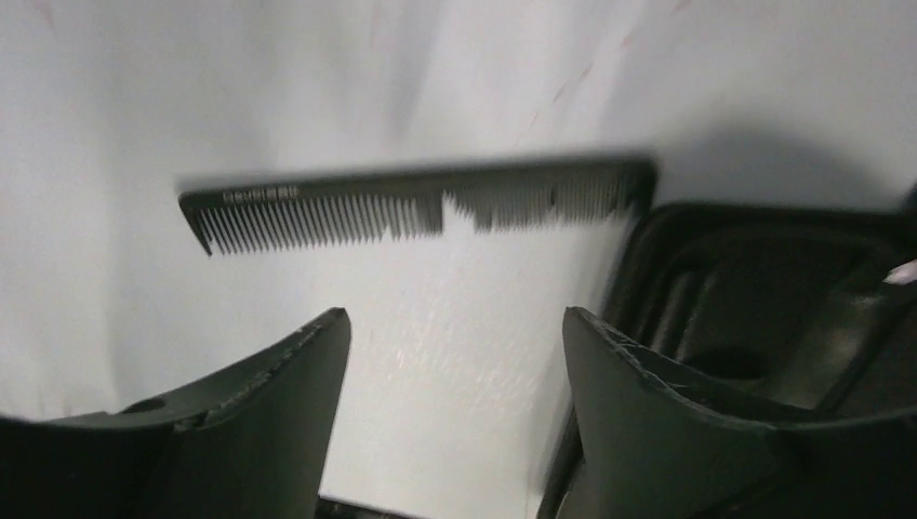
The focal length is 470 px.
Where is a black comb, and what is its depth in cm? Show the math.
Position in the image: (342, 210)
Opposite edges: (189, 224), (654, 182)
Span in the image = √((654 − 189)² + (224 − 182)²) = 467 px
Actual span ≈ 18.8 cm
Depth = focal length × actual span / span in the image = 470 × 18.8 / 467 = 18.9 cm
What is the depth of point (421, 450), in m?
0.26
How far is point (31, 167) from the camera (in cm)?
18.3
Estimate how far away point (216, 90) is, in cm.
16.4
